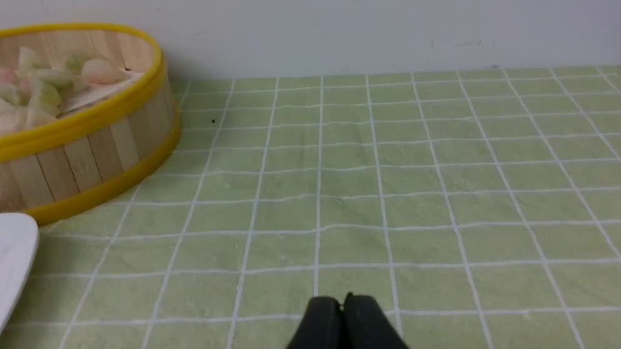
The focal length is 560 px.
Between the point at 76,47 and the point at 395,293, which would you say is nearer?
the point at 395,293

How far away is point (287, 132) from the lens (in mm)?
508

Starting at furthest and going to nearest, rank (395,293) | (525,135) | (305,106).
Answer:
(305,106) > (525,135) > (395,293)

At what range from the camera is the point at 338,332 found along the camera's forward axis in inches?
3.84

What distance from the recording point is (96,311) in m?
0.337

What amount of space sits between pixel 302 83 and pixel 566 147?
27.2cm

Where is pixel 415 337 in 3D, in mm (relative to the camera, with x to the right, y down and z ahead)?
(57, 88, 302)

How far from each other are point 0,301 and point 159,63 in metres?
0.229

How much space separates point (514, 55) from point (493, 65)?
0.023m

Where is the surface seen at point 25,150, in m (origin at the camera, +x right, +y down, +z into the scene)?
(-0.190, -0.016, 0.384)

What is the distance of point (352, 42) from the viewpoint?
0.594m

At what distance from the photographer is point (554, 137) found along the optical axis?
1.542 feet

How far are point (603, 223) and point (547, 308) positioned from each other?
3.73 inches

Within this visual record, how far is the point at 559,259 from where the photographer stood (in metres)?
0.346

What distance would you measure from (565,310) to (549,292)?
1.5 cm

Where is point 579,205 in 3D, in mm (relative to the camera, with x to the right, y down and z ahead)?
(187, 22, 390)

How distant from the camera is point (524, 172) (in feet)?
1.407

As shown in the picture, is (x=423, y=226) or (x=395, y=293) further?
(x=423, y=226)

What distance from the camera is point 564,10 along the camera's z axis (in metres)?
0.562

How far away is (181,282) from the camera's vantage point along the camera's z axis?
35.2cm

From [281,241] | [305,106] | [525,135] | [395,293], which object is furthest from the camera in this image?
[305,106]

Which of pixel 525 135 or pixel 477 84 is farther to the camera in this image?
pixel 477 84

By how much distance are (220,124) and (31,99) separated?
162mm
